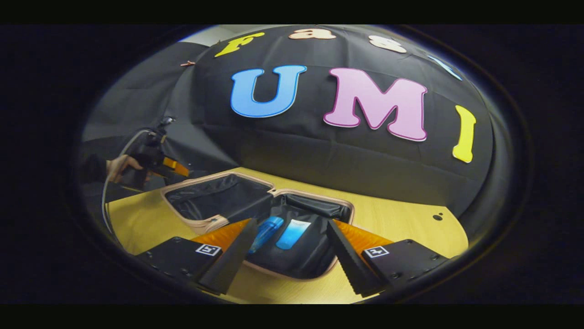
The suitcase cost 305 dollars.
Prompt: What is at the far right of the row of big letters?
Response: It's a yellow letter I.

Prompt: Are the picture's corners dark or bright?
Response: The corners are dark, as the wide-angle view is surrounded by black.

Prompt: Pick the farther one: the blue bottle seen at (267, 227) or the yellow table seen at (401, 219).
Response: The yellow table

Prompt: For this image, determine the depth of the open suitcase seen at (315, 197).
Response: 37.9 centimetres

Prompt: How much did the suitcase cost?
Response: 305 dollars

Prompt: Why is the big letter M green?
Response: The big letter M isn't green; it's pinkish purple.

